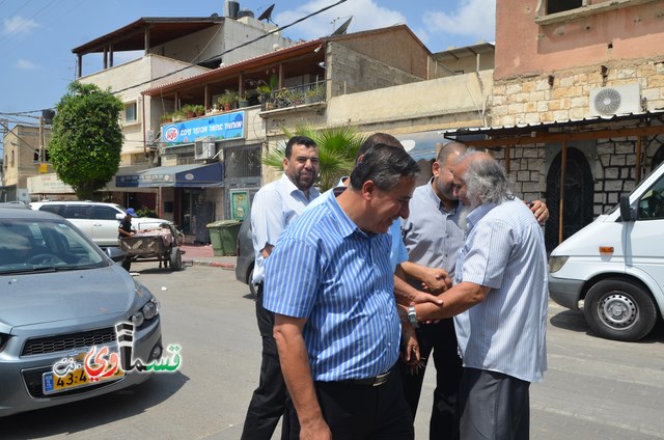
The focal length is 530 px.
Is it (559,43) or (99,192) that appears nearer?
(559,43)

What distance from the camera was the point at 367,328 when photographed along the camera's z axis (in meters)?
2.01

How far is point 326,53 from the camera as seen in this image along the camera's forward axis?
55.6ft

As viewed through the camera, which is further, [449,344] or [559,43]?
[559,43]

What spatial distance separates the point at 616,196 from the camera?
10.5 metres

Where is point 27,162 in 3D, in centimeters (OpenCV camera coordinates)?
(-2397, -453, 4166)

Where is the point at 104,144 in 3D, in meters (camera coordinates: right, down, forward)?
(-9.47, -3.13, 22.02)

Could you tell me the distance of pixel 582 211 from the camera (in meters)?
11.0

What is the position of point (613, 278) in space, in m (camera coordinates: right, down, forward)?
(3.43, 0.71, 6.45)

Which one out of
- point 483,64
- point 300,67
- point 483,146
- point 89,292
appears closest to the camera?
point 89,292

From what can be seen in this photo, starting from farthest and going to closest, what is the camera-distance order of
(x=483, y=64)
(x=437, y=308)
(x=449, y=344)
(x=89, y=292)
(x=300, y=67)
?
(x=483, y=64) > (x=300, y=67) > (x=89, y=292) > (x=449, y=344) > (x=437, y=308)

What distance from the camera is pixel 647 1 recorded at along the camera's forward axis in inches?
401

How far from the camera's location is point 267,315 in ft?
10.5

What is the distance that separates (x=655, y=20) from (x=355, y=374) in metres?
11.2

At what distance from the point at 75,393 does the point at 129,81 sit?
82.1 ft

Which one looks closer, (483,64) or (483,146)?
(483,146)

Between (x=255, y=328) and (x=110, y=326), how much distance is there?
10.6 feet

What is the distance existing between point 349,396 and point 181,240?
15.6 meters

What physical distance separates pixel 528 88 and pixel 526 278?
1051 cm

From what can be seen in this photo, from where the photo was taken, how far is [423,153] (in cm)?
1321

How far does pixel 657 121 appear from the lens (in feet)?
32.1

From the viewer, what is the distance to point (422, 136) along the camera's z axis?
13516mm

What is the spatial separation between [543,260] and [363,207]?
1042 millimetres
